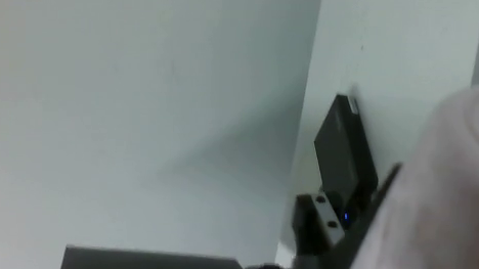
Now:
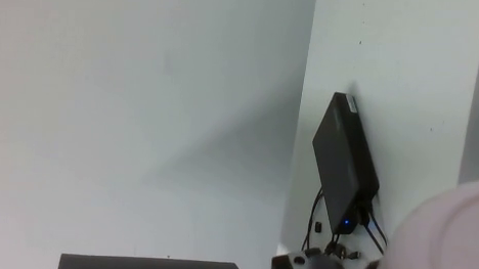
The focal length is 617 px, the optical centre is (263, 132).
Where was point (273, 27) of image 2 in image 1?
[277, 34]
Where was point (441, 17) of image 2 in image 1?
[440, 21]
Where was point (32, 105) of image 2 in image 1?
[41, 103]
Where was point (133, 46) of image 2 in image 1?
[141, 48]
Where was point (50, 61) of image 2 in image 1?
[61, 61]
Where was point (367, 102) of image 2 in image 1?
[368, 104]
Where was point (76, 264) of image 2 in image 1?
[80, 255]
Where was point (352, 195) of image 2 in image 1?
[351, 191]
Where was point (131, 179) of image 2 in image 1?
[135, 178]
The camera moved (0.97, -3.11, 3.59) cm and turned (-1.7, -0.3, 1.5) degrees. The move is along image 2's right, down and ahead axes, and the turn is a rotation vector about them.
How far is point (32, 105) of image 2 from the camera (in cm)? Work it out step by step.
In image 1: (41, 103)
Lens distortion: small
Corrected for the turn = (41, 103) rotated by (1.7, 0.3, -1.5) degrees = (43, 90)
Disparity in y = 90 - 105 = -15 px
Pixels from centre = 90 - 132 = -42 px
Depth = (focal length * move down - pixels from centre * move ahead) / disparity = (617 * (-3.11) - (-42) * 3.59) / (-15) = (-1918.87 - (-150.78)) / (-15) = -1768.09 / (-15) = 117.9 cm
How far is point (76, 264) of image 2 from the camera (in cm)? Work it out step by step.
In image 1: (80, 255)
Lens distortion: small
Corrected for the turn = (80, 255) rotated by (1.7, 0.3, -1.5) degrees = (88, 241)
Disparity in y = 241 - 264 = -23 px
Pixels from centre = 241 - 132 = 109 px
Depth = (focal length * move down - pixels from centre * move ahead) / disparity = (617 * (-3.11) - 109 * 3.59) / (-23) = (-1918.87 - 391.31) / (-23) = -2310.18 / (-23) = 100.4 cm
